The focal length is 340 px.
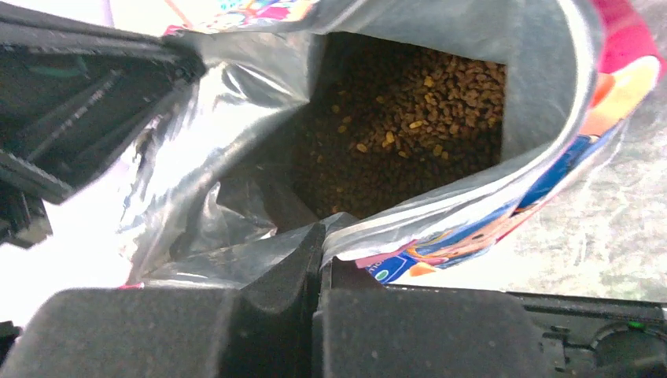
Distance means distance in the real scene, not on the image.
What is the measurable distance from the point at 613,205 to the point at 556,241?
0.183 feet

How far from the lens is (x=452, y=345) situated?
30 millimetres

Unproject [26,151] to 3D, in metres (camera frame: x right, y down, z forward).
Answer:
(-0.120, -0.014, 0.129)

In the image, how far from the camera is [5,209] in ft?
0.419

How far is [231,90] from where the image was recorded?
0.600ft

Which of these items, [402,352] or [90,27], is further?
[90,27]

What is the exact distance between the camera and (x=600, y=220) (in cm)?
30.0

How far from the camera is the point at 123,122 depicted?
156mm

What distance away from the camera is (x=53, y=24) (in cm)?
12.7

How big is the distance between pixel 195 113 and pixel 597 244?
1.131 ft

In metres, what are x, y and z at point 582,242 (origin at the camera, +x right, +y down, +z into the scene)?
(0.223, 0.051, 0.310)

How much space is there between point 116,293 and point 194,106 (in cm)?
16.7

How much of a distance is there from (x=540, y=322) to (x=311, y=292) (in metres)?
0.339

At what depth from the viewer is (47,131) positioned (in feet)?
0.437

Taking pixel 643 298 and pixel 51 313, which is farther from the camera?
pixel 643 298

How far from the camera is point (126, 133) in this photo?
157 millimetres

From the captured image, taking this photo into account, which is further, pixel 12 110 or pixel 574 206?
pixel 574 206
